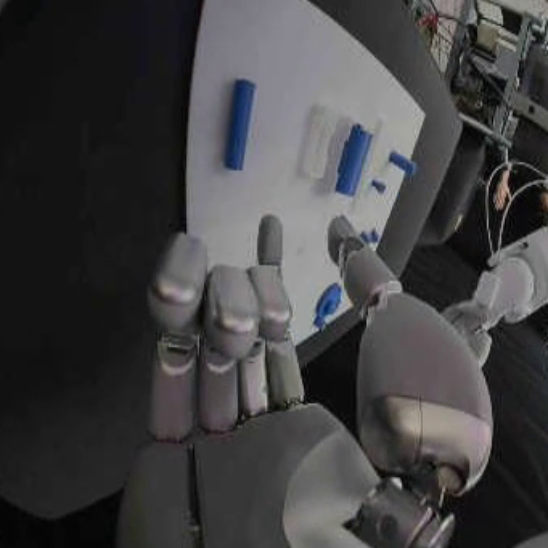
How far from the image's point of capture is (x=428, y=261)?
75.88 inches

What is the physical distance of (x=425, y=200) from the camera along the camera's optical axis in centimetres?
50.9

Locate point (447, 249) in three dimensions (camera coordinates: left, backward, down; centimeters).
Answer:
(-238.0, -233.3, -28.9)

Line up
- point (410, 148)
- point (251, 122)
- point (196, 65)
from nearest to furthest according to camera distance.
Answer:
point (196, 65), point (251, 122), point (410, 148)

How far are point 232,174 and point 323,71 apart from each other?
110mm

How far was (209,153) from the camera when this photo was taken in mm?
146

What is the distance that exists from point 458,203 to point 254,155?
154.3 cm

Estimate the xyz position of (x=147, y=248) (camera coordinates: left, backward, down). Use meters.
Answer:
(0.103, -0.158, -0.017)

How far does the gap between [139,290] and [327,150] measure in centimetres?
20.4

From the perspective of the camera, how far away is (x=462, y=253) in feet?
7.951

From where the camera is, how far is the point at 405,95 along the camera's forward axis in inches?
9.02

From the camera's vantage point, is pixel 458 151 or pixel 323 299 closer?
pixel 323 299

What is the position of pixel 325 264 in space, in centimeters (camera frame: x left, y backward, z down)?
(-7.9, -32.3, -1.2)

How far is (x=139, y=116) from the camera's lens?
4.38 inches

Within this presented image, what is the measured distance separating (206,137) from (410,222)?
571mm

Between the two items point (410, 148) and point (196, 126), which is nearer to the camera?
point (196, 126)

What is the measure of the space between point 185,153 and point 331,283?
0.296 meters

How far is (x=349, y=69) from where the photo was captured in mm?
166

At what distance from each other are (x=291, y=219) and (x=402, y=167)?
0.600 feet

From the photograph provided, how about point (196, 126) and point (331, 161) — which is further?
point (331, 161)

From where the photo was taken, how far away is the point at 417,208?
493 mm

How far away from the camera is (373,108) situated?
209 millimetres

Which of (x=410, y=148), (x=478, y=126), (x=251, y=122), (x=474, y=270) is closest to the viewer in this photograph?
(x=251, y=122)
